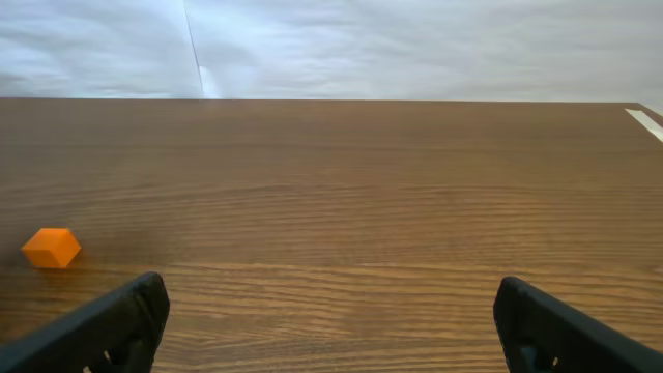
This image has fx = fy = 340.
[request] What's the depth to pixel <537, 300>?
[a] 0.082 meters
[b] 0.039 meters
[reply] [a] 0.082 meters
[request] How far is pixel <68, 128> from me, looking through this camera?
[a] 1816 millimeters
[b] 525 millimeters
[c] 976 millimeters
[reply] [b] 525 millimeters
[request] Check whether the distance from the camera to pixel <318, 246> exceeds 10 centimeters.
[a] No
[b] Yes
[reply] [b] Yes
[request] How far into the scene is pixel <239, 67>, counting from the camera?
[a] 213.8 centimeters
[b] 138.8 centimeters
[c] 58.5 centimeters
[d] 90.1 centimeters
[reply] [c] 58.5 centimeters
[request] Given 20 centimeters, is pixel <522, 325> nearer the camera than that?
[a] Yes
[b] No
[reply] [a] Yes
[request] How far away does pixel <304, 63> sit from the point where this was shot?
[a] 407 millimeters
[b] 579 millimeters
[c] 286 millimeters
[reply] [b] 579 millimeters
